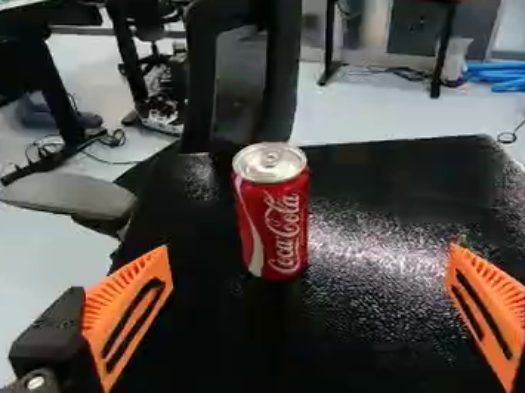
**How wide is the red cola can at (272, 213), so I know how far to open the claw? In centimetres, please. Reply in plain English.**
Measured across, the red cola can at (272, 213) comes to 5.6 cm.

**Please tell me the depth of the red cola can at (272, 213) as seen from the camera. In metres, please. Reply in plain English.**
The camera is separated from the red cola can at (272, 213) by 0.274 m.

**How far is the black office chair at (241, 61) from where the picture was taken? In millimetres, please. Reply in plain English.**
The camera sees the black office chair at (241, 61) at a depth of 594 mm.

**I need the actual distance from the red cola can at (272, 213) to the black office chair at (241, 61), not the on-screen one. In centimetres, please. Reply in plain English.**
Taking depth into account, the red cola can at (272, 213) and the black office chair at (241, 61) are 40.1 cm apart.

